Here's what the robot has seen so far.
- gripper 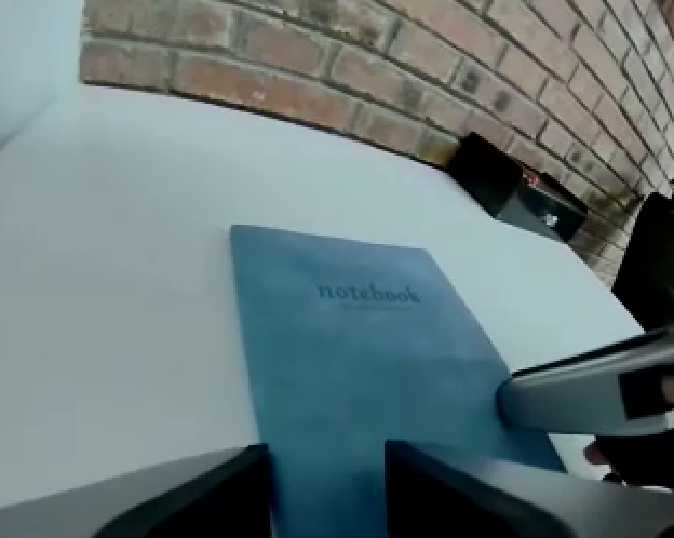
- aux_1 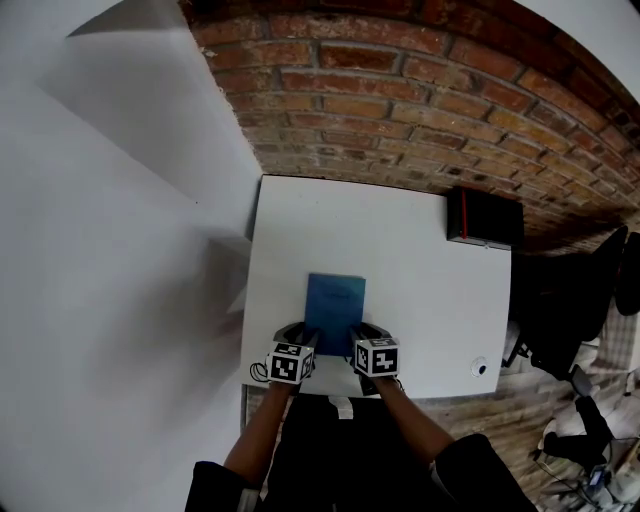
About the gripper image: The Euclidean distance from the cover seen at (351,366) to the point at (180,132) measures 26 centimetres.
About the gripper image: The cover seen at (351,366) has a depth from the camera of 15 centimetres.
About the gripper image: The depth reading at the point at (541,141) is 57 centimetres.
